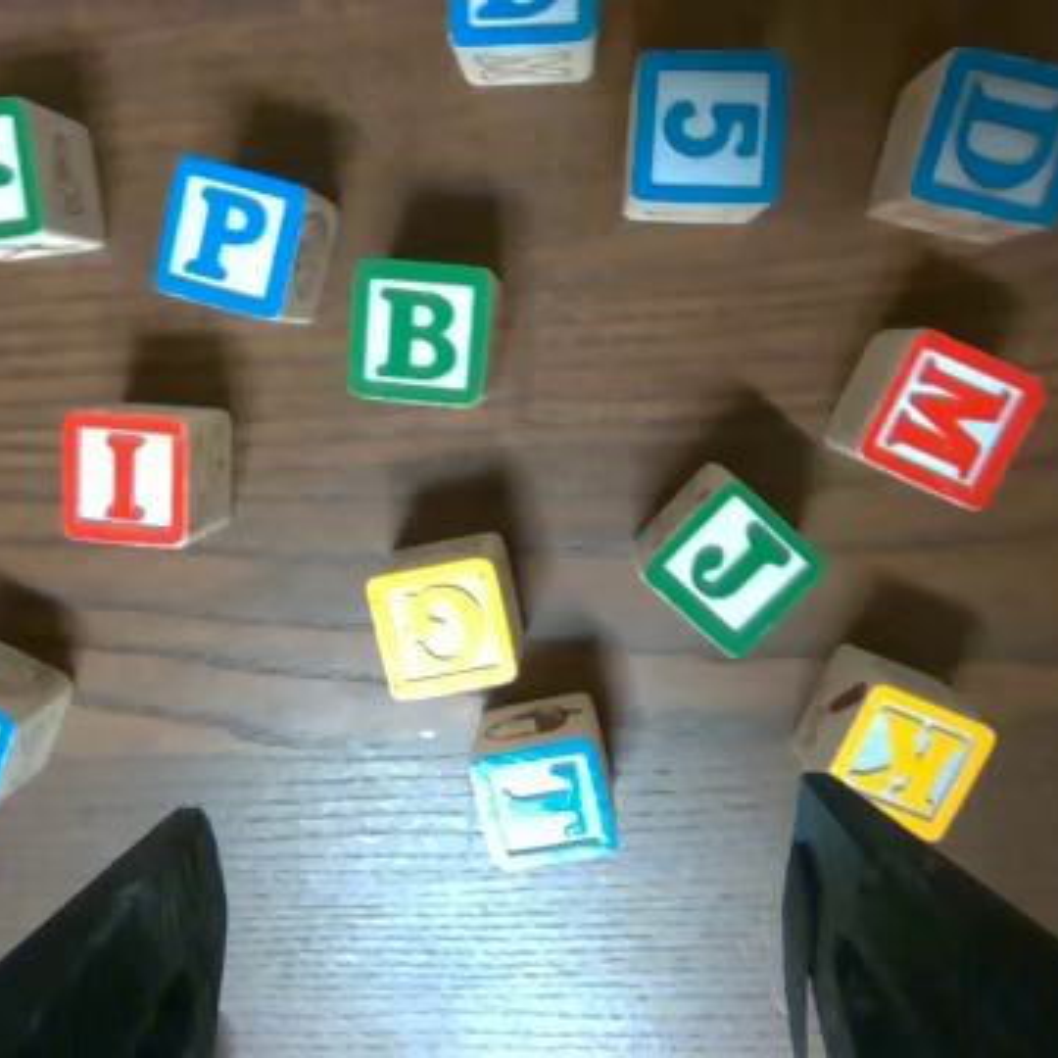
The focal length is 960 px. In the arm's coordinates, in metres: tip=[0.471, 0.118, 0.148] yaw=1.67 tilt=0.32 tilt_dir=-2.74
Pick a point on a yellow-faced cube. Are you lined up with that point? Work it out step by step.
Yellow-faced cube: pixel (445, 606)
Where the gripper would land: (540, 587)
Error right in the picture: about -0.020 m
Error up in the picture: about 0.000 m
Picture right, in the arm's axes = (cos(yaw), sin(yaw)) = (cos(1.67), sin(1.67)) = (-0.099, 0.995)
Picture up, in the arm's axes = (-sin(yaw), cos(yaw)) = (-0.995, -0.099)
Move = error right * picture right + error up * picture up = -0.020 * (-0.099, 0.995) + 0.000 * (-0.995, -0.099) = (0.002, -0.020) m
Target = tip + move = (0.471, 0.118) + (0.002, -0.020) = (0.473, 0.098) m
Length of the move = sqrt(0.002^2 + (-0.020)^2) = 0.02010 m
Lined up (within 0.02 m)? 0.02010 >= 0.02, so no
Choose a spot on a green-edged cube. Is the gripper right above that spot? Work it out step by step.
Green-edged cube: pixel (418, 304)
Where the gripper would land: (540, 587)
Error right in the picture: about -0.025 m
Error up in the picture: about 0.068 m
Picture right, in the arm's axes = (cos(yaw), sin(yaw)) = (cos(1.67), sin(1.67)) = (-0.099, 0.995)
Picture up, in the arm's axes = (-sin(yaw), cos(yaw)) = (-0.995, -0.099)
Move = error right * picture right + error up * picture up = -0.025 * (-0.099, 0.995) + 0.068 * (-0.995, -0.099) = (-0.065, -0.032) m
Target = tip + move = (0.471, 0.118) + (-0.065, -0.032) = (0.406, 0.086) m
Length of the move = sqrt((-0.065)^2 + (-0.032)^2) = 0.072 m
Lined up (within 0.02 m)? 0.072 >= 0.02, so no
